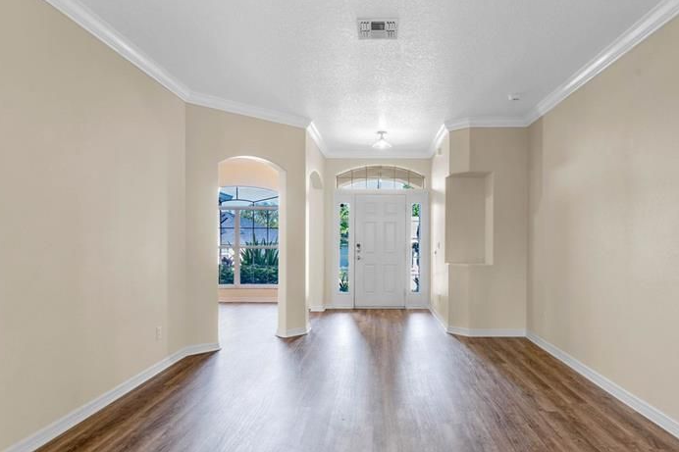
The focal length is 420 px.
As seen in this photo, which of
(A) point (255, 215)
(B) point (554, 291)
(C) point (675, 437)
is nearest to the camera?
(C) point (675, 437)

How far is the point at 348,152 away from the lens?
7527mm

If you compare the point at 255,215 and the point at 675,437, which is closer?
the point at 675,437

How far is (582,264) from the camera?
12.4 feet

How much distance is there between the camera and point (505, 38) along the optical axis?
3.22 meters

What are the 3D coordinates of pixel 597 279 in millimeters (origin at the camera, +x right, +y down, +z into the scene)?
(2279, 477, 3502)

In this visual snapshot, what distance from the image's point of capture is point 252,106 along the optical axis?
514cm

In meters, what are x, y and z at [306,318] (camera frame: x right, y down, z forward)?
(-0.41, 1.26, 5.79)

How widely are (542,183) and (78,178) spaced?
4.49 meters

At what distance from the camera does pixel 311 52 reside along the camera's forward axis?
3.62 m

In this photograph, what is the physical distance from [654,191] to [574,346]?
1805mm

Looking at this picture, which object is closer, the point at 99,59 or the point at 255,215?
the point at 99,59

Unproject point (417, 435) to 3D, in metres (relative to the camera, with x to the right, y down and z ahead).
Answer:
(0.52, 1.37, 2.68)

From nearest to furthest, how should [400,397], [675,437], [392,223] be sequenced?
[675,437]
[400,397]
[392,223]

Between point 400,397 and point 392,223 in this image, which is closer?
point 400,397

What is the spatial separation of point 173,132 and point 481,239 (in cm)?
415

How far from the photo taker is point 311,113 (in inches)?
212

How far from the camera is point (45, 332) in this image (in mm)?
2818

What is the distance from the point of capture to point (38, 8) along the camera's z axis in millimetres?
2822

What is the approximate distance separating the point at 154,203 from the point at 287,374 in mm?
2008

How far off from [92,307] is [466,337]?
4.10 meters

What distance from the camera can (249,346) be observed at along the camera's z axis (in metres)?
5.10

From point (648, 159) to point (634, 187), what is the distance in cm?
25
